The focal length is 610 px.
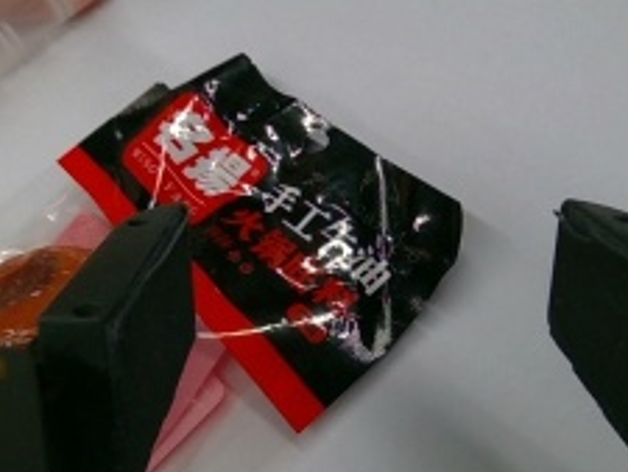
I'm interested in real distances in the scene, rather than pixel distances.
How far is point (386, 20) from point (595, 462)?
155 mm

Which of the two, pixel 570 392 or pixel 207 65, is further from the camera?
pixel 207 65

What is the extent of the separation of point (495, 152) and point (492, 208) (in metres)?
0.020

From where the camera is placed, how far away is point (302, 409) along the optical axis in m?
0.141

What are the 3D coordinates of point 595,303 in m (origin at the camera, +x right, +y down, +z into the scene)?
(0.040, 0.009, 0.086)

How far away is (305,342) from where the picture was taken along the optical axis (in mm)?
146

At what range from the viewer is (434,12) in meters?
0.212

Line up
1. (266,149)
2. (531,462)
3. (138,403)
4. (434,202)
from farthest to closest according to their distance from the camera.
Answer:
(266,149), (434,202), (531,462), (138,403)

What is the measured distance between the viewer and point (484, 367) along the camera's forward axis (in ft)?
0.471

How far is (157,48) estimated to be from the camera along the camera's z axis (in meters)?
0.234

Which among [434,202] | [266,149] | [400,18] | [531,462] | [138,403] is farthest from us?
[400,18]

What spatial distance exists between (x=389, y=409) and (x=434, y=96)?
0.326ft

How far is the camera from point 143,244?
0.086 m

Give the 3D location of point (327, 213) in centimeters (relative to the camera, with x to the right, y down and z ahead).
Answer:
(0.4, -0.6, 16.4)

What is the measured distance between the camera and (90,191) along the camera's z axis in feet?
0.600

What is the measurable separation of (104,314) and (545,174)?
0.135 metres

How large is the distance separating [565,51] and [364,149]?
76 millimetres

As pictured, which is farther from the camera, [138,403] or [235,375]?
[235,375]

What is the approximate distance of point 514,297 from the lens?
5.94 inches

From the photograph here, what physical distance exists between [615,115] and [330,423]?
118 mm

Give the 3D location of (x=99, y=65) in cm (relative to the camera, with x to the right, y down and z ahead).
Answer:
(-8.5, -6.7, 23.6)

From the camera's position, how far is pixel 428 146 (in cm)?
18.1
